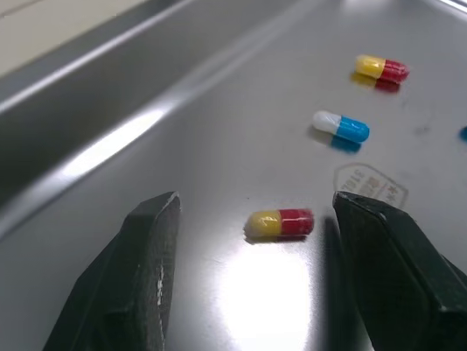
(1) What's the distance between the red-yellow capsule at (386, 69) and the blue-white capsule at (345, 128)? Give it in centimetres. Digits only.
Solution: 3.9
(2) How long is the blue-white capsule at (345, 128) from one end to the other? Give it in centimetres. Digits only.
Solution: 2.0
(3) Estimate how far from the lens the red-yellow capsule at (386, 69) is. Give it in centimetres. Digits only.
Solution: 13.8
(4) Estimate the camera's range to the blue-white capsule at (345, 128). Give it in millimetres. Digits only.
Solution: 120
